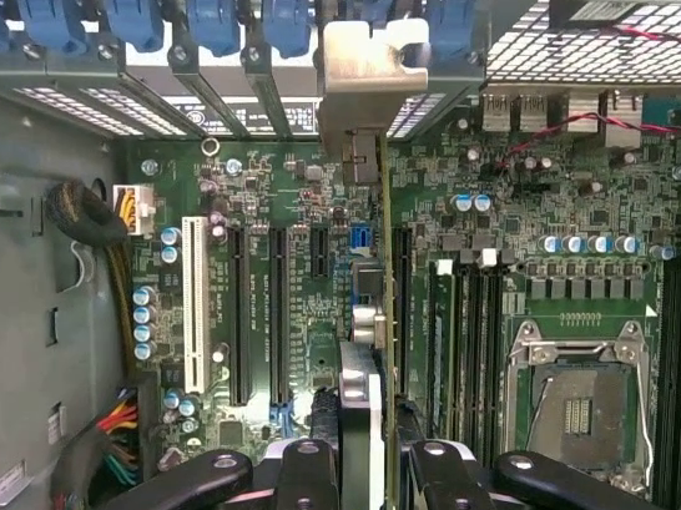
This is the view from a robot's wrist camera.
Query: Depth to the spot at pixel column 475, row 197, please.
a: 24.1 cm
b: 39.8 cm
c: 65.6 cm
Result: a
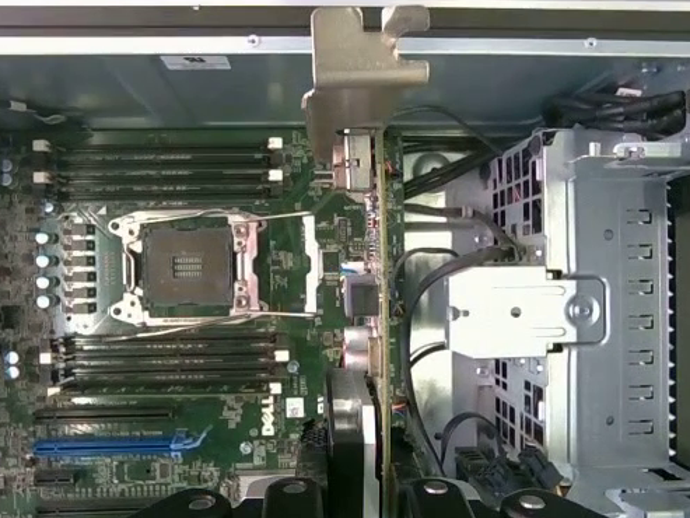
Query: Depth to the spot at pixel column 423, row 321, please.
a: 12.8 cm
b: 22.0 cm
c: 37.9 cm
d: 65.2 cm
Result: c
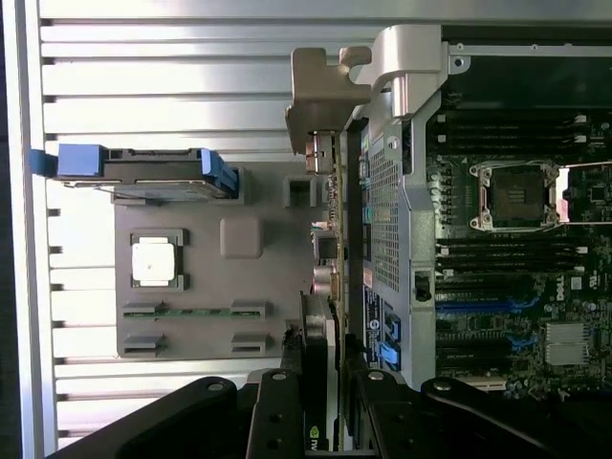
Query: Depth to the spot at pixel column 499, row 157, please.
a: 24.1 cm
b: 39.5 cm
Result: b
